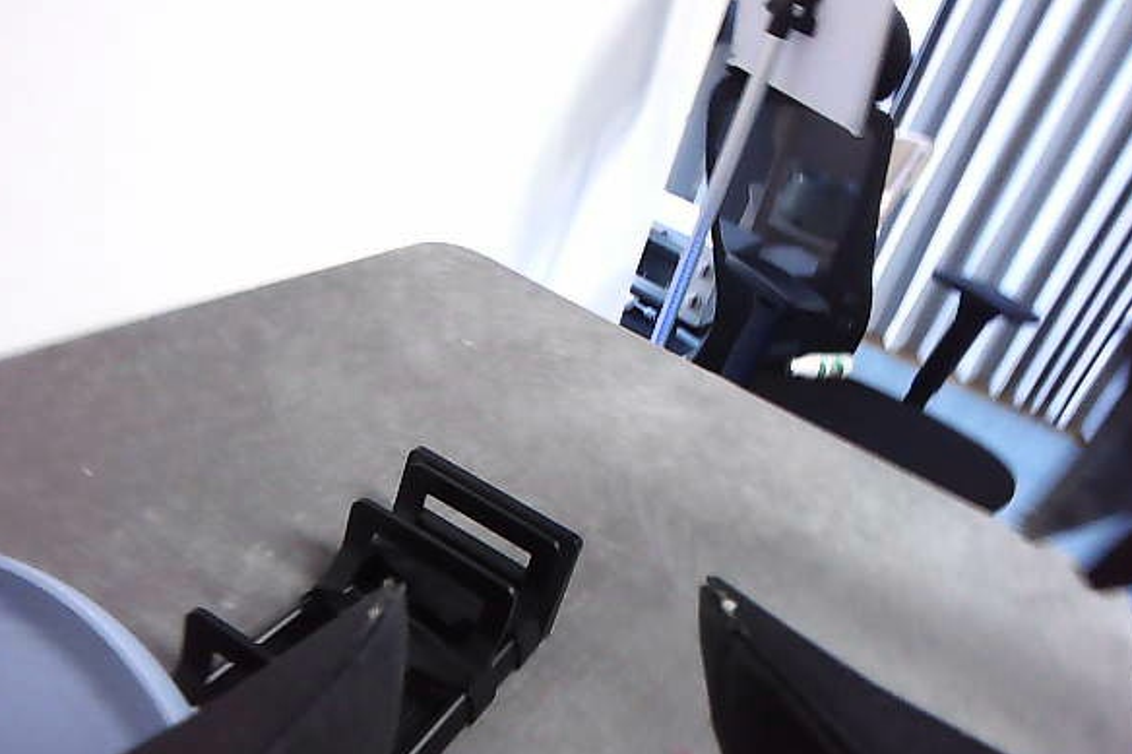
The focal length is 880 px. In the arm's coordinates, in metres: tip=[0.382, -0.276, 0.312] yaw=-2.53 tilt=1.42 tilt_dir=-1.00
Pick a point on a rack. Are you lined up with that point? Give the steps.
Rack: pixel (473, 561)
Going straight down, the gripper lands: below the picture
Error right in the picture ~ 0.009 m
Error up in the picture ~ 0.305 m
Picture right, in the arm's axes = (cos(yaw), sin(yaw)) = (cos(-2.53), sin(-2.53)) = (-0.819, -0.574)
Picture up, in the arm's axes = (-sin(yaw), cos(yaw)) = (0.574, -0.819)
Move = error right * picture right + error up * picture up = 0.009 * (-0.819, -0.574) + 0.305 * (0.574, -0.819) = (0.168, -0.255) m
New position = tip + move = (0.382, -0.276) + (0.168, -0.255) = (0.550, -0.531) m
Length of the move = sqrt(0.168**2 + (-0.255)**2) = 0.305 m
Lined up (within 0.02 m)? 0.305 >= 0.02, so no
